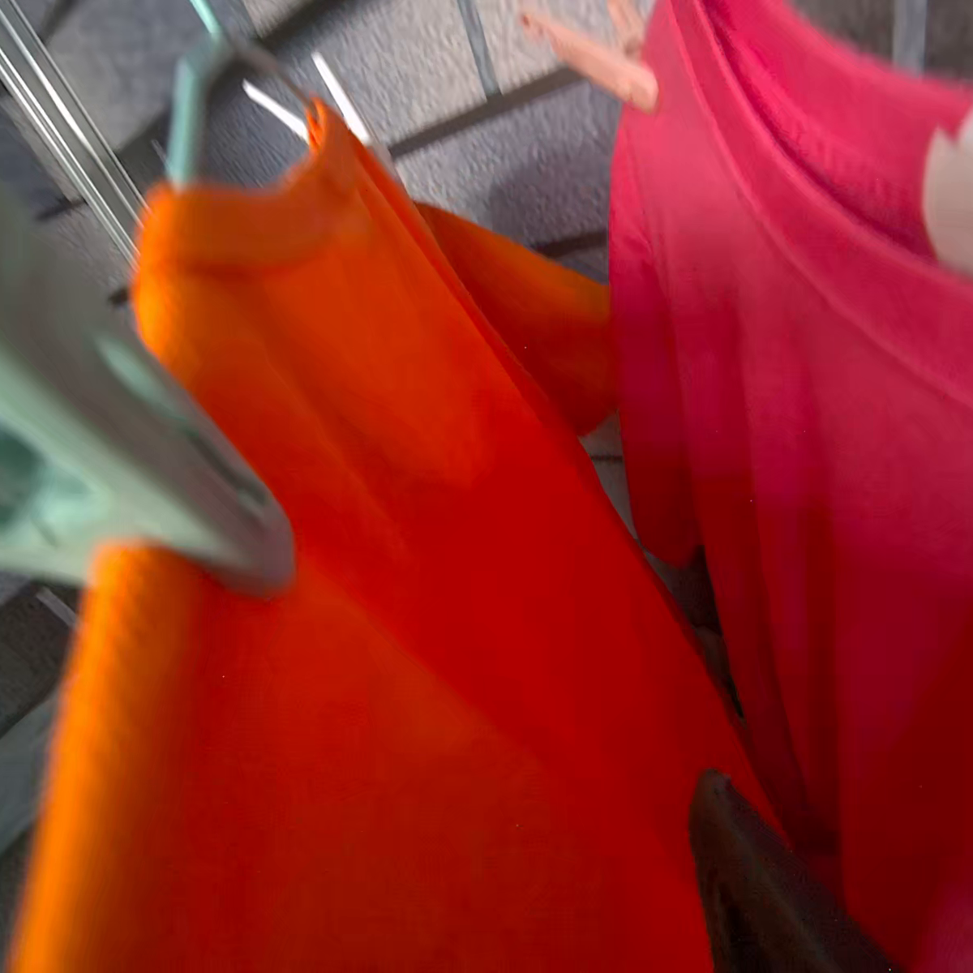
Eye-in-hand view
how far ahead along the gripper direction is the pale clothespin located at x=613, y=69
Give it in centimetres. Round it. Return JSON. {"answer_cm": 19}
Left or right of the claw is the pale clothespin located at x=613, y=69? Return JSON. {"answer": "right"}
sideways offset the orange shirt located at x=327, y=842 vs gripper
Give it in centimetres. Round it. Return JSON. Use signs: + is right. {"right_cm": -3}
